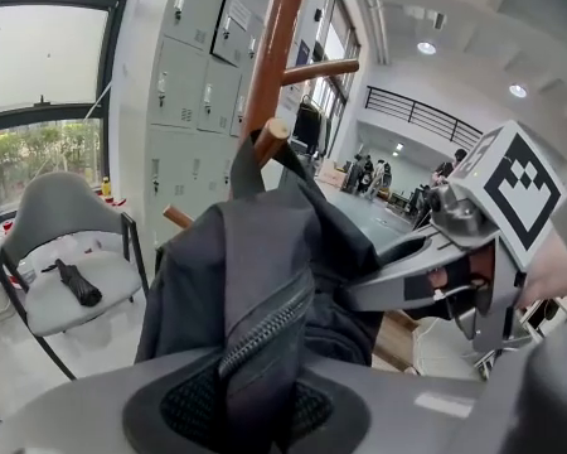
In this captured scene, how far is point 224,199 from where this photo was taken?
150.9 centimetres

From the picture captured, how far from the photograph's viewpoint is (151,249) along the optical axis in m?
1.032

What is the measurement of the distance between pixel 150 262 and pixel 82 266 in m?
0.608

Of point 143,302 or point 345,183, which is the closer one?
point 143,302

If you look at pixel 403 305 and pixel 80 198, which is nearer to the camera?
pixel 403 305

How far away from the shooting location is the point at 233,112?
3.946 ft

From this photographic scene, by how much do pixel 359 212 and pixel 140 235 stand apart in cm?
365.6

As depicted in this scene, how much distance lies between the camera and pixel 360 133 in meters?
7.274

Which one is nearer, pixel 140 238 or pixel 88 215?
pixel 88 215

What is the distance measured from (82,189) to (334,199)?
13.010ft

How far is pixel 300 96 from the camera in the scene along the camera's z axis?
2.698 m

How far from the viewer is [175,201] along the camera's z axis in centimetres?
108.0

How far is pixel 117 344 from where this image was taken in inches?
24.31

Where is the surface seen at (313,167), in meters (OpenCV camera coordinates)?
(0.489, -0.966, 3.100)

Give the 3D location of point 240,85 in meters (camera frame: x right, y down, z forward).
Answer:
(-0.250, -0.974, 1.137)

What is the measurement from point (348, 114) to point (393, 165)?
2778 mm

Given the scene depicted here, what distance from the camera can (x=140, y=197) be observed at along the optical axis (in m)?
0.887

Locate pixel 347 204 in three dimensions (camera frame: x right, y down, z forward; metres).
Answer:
(1.318, -0.465, 3.988)

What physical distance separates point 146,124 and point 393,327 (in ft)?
6.863

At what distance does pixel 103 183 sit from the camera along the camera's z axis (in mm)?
952

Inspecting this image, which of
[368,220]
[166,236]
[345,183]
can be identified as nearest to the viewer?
[166,236]

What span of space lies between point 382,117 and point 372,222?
5352 millimetres

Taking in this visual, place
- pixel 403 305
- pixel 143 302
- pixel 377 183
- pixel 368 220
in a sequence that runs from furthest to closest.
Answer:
pixel 377 183, pixel 368 220, pixel 143 302, pixel 403 305
